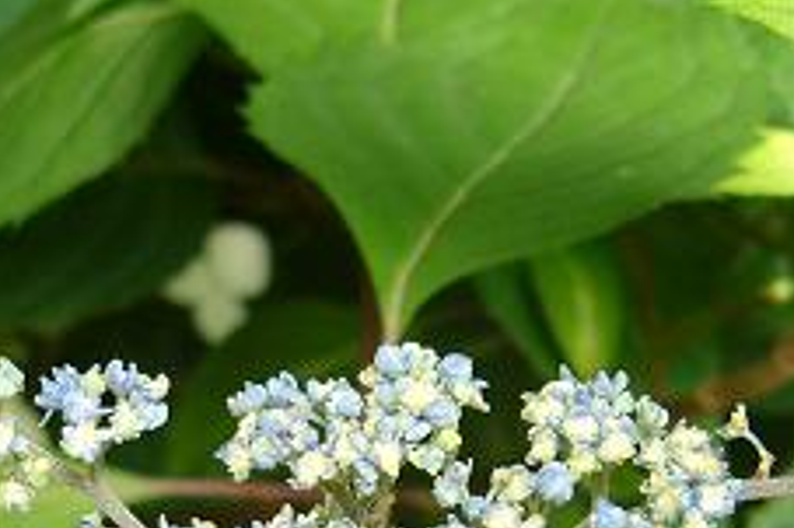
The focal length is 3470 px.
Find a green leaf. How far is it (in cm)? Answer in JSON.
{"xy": [512, 134], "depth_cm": 38.4}
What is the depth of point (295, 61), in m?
0.385
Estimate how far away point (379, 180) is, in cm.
38.5
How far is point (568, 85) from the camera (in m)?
0.387
